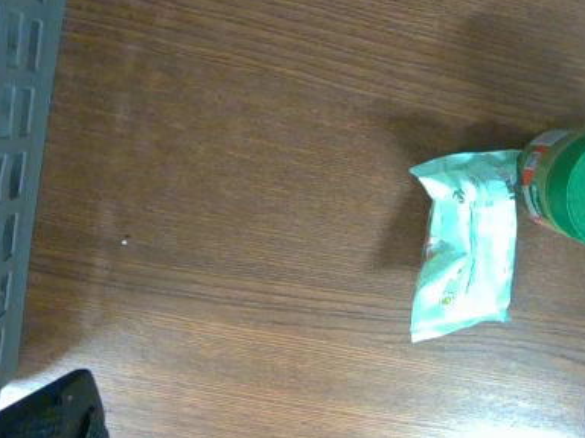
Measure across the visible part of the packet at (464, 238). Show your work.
Real size: about 11.2 cm
Endpoints: (464, 154), (466, 326)
Size in pixels = sqrt((466 - 464)^2 + (326 - 154)^2) = 172 px
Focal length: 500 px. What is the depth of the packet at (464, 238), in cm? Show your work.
Depth = focal length * real size / size in pixels = 500 * 11.2 / 172 = 32.6 cm
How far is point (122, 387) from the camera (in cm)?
36.1
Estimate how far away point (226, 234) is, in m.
0.345
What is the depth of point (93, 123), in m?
0.328
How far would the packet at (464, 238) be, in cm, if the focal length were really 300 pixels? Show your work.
Depth = focal length * real size / size in pixels = 300 * 11.2 / 172 = 19.5 cm
